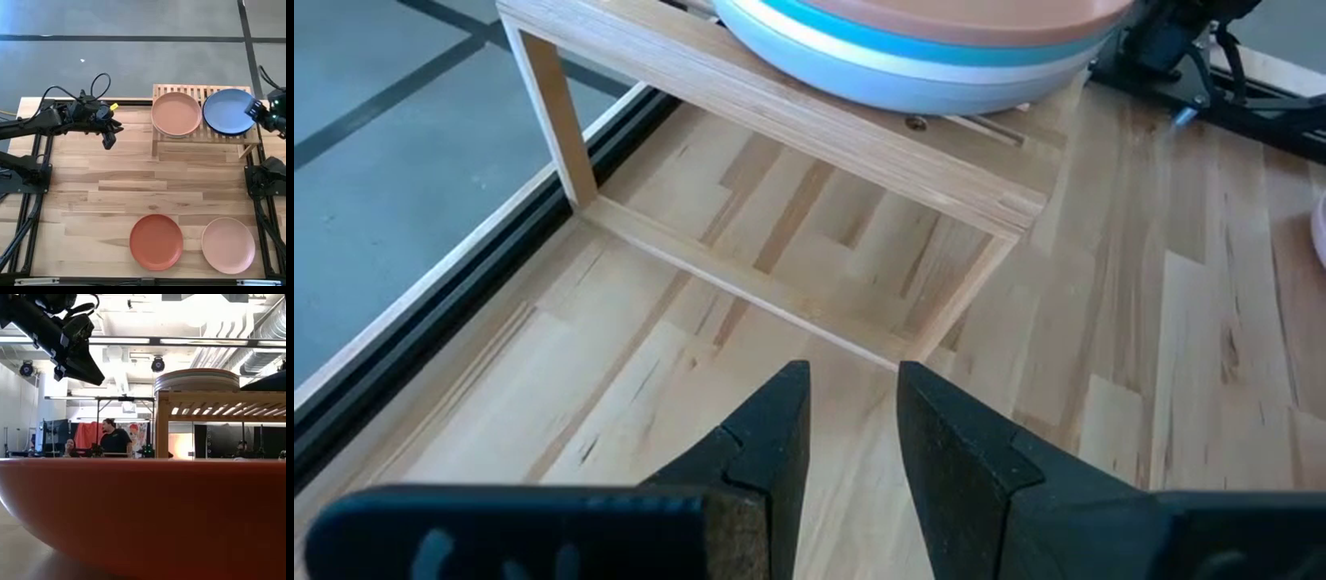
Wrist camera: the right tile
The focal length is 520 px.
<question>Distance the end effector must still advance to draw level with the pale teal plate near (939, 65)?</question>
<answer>3.5 in</answer>
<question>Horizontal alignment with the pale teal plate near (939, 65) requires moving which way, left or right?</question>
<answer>right</answer>
